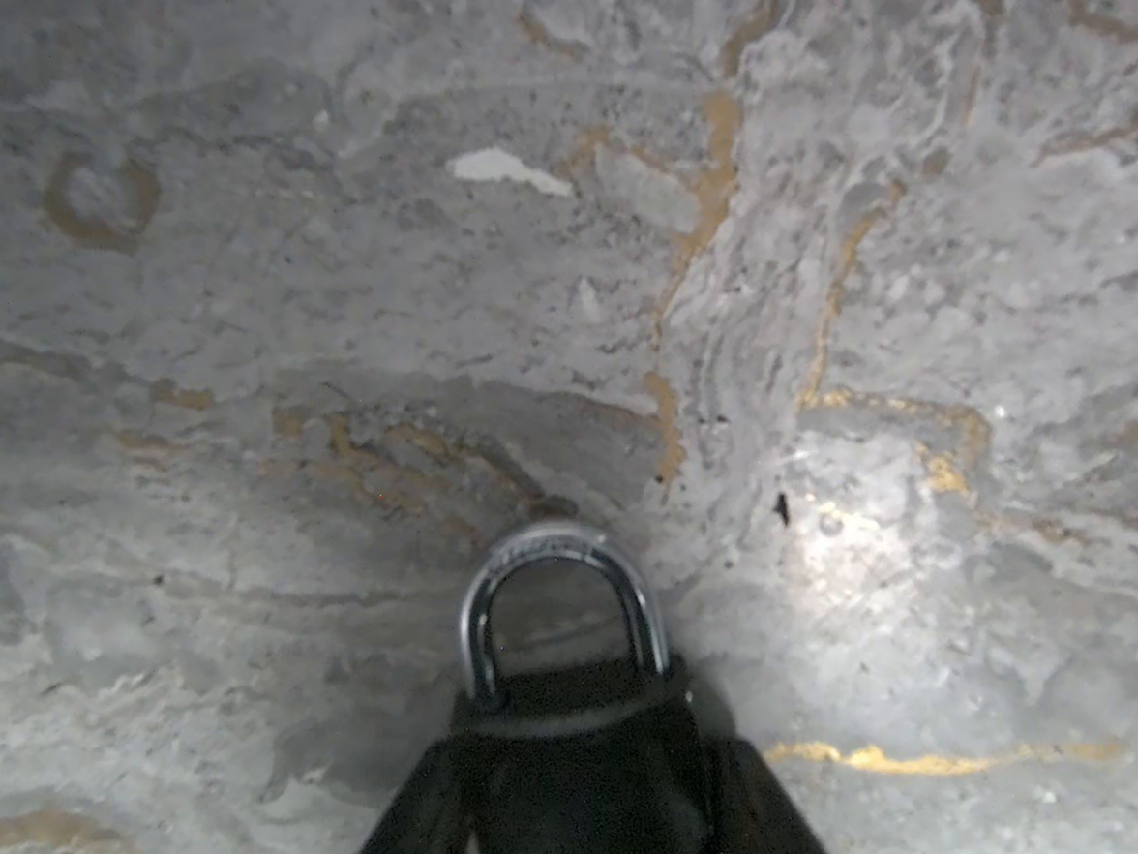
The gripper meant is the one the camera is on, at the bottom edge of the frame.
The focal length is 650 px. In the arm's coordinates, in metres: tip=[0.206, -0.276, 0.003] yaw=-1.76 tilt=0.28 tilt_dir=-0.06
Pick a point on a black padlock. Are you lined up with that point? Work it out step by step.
Black padlock: pixel (584, 838)
Where the gripper would land: (588, 791)
Error right in the image ≈ -0.001 m
Error up in the image ≈ 0.003 m
Image right, in the arm's axes = (cos(yaw), sin(yaw)) = (cos(-1.76), sin(-1.76)) = (-0.188, -0.982)
Image up, in the arm's axes = (-sin(yaw), cos(yaw)) = (0.982, -0.188)
Move = error right · image right + error up · image up = -0.001 · (-0.188, -0.982) + 0.003 · (0.982, -0.188) = (0.003, 0.000) m
New position = tip + move = (0.206, -0.276) + (0.003, 0.000) = (0.209, -0.276) m
Length of the move = √(0.003² + 0.000²) = 0.003 m
Lined up (within 0.02 m)? 0.003 < 0.02, so yes
